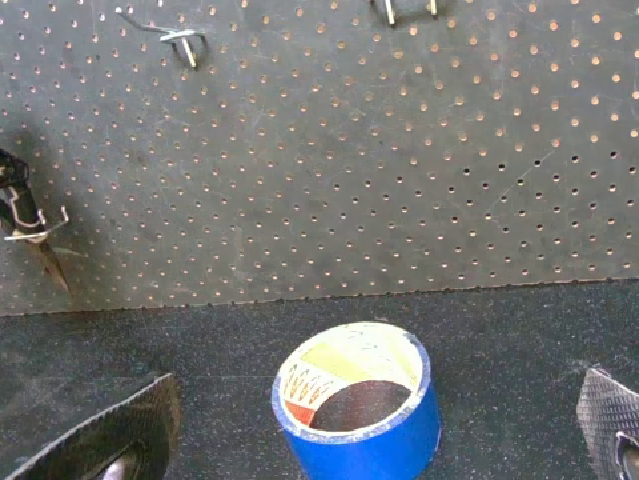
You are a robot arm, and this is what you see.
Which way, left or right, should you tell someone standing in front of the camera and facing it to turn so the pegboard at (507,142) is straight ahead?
left
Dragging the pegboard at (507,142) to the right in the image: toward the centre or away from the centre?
away from the centre
